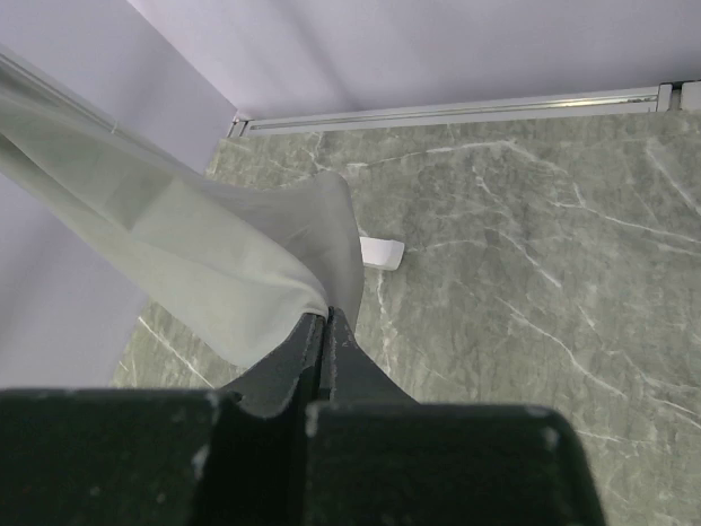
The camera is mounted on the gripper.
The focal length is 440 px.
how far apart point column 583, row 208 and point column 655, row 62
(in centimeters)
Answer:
approximately 18.1 centimeters
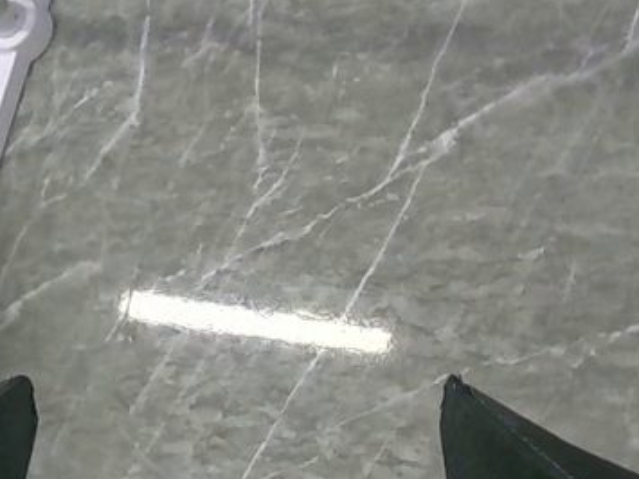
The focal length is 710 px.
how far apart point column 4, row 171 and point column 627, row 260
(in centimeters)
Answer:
approximately 51.7 centimeters
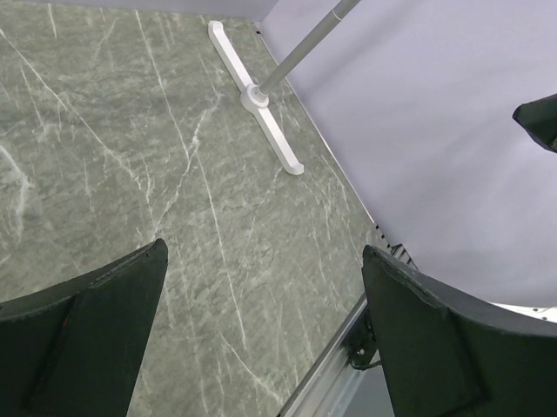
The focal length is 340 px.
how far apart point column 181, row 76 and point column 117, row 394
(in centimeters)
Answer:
approximately 62.2 centimeters
